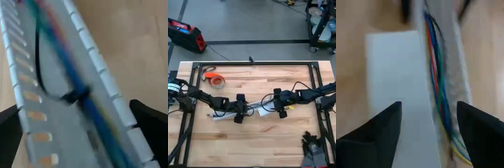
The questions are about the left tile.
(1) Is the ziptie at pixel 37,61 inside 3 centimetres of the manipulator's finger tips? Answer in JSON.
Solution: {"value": false}
